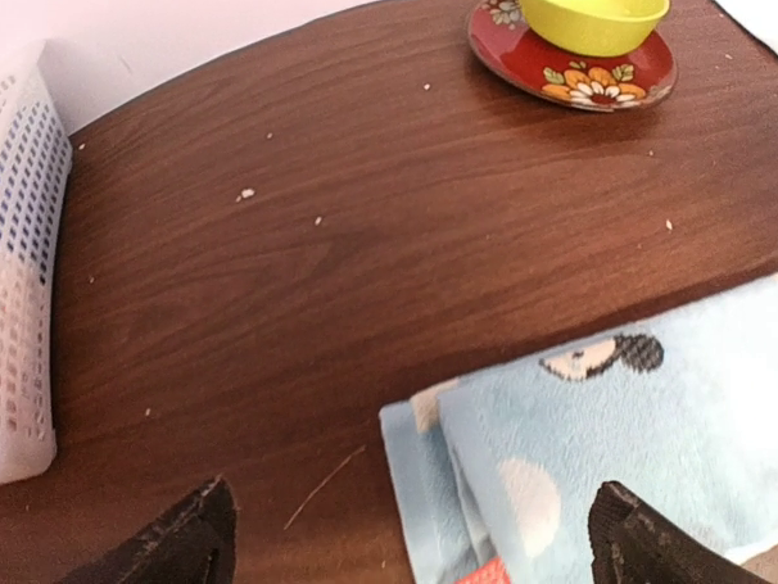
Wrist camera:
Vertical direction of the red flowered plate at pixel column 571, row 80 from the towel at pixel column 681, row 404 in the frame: up
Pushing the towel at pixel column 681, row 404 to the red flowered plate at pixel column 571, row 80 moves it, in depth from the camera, farther
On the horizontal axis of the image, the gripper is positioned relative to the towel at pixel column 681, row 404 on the left.
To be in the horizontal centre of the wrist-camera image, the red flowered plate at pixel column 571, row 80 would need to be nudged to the left.
